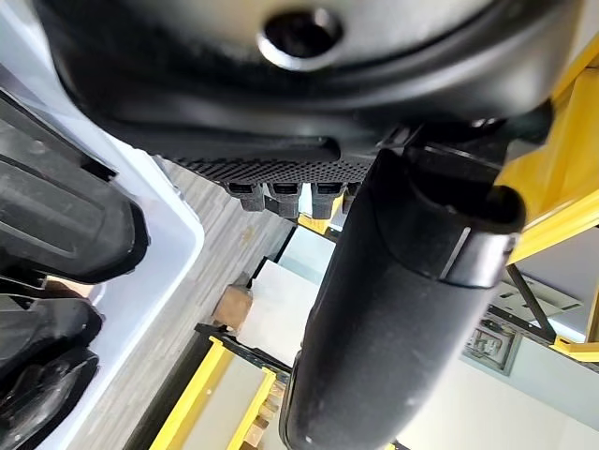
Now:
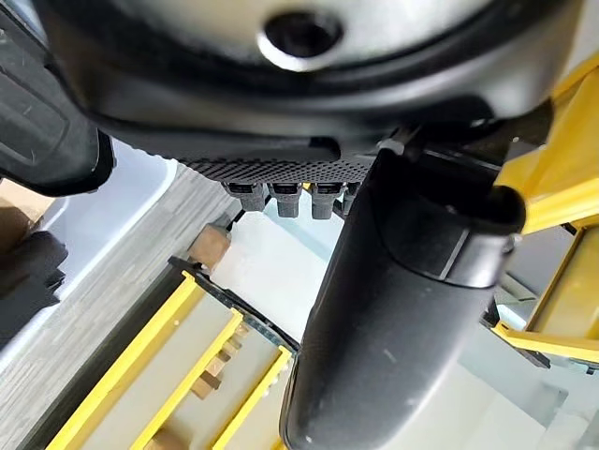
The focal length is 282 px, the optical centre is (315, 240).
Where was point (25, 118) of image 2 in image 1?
[65, 216]
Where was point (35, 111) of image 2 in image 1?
[74, 208]
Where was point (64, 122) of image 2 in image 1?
[101, 213]
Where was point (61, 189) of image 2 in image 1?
[100, 275]
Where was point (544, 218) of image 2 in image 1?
[580, 221]
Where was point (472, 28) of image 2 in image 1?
on the gripper
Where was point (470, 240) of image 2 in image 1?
on the gripper
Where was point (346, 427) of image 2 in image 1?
moved
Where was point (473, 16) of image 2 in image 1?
on the gripper
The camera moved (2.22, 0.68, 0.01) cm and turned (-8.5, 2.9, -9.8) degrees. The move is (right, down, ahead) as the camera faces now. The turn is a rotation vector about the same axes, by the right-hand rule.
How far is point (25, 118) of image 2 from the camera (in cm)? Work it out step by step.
In image 1: (65, 216)
Lens distortion: too large to triangulate
Estimated depth ≈ 26.7 cm
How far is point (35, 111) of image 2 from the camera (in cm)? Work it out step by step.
In image 1: (74, 208)
Lens distortion: too large to triangulate
Estimated depth ≈ 27.1 cm
